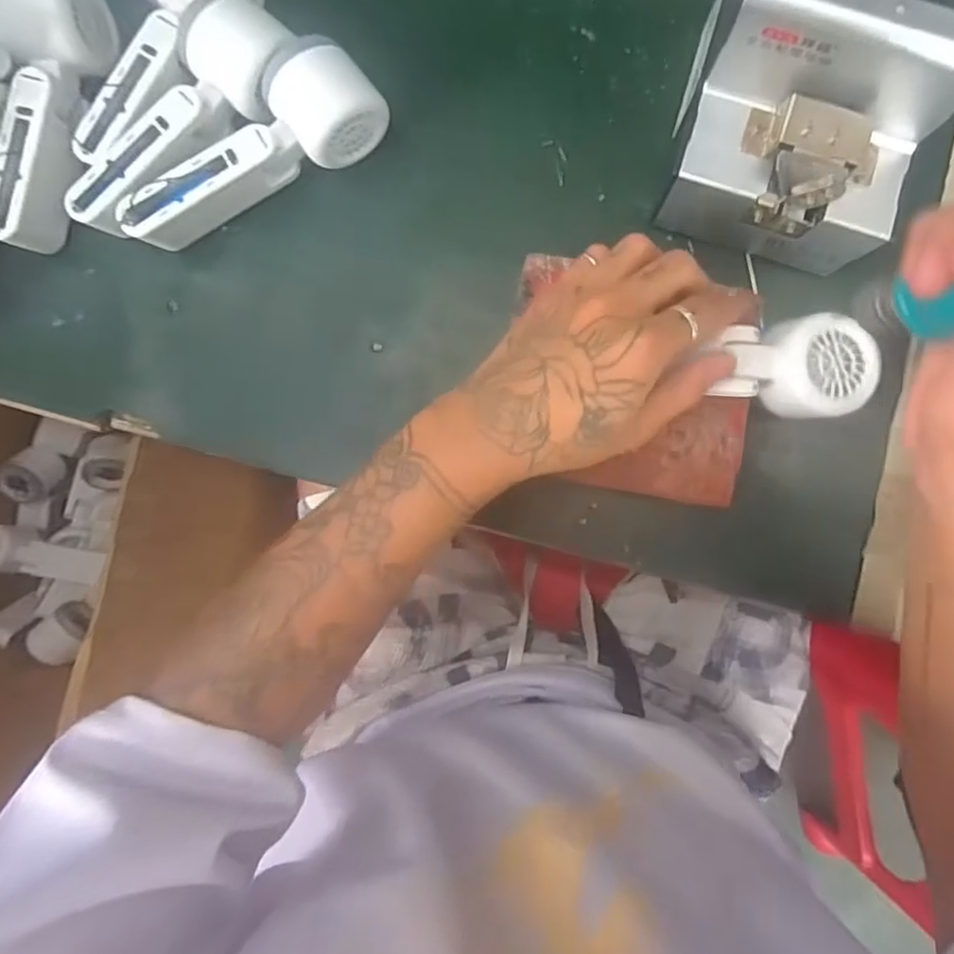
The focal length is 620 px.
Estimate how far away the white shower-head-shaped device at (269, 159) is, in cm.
38.2
